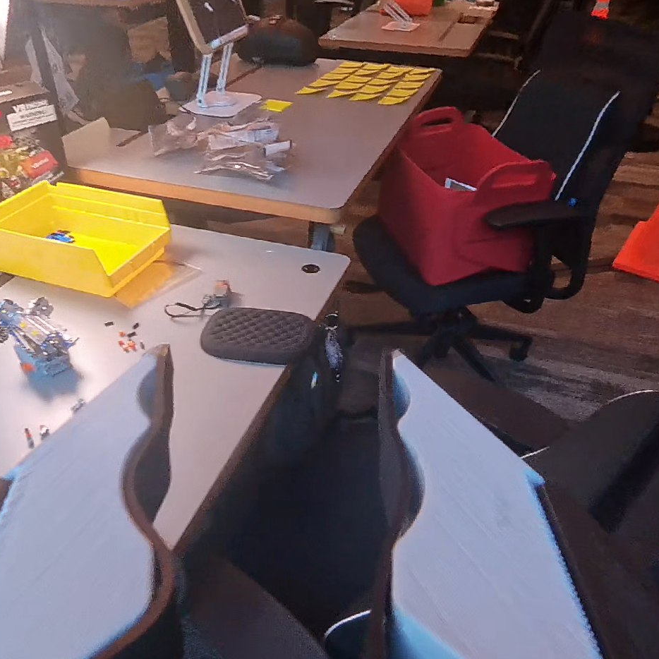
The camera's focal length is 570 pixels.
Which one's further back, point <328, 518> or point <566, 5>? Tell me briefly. Of point <328, 518> and point <566, 5>, the camera is farther from point <566, 5>.
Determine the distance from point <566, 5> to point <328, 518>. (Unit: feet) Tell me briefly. The estimated distance from point <328, 518> to point <566, 5> is 5.1 ft.
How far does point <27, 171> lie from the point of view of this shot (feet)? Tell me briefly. The estimated depth of point <27, 171> from the camera is 3.8 ft.
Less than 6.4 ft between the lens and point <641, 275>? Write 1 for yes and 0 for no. 0
